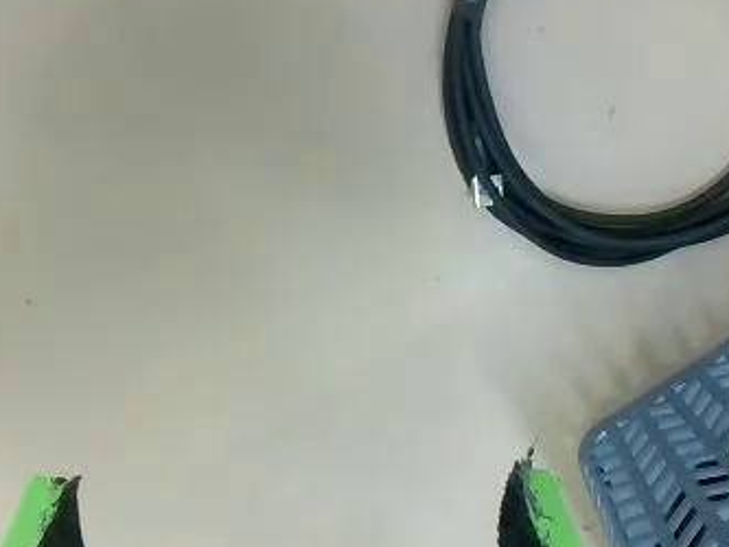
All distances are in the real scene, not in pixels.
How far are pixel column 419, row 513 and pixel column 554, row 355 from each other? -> I'd say 97 mm.
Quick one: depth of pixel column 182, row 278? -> I'd say 322 mm.
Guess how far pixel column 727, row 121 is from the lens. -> 309 mm from the camera.
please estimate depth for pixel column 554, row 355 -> It's roughly 337 mm from the lens.
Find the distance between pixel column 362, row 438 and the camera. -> The camera is 345 mm from pixel column 362, row 438.
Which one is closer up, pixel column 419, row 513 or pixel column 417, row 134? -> It's pixel column 417, row 134.
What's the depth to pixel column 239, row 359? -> 333 mm, roughly.
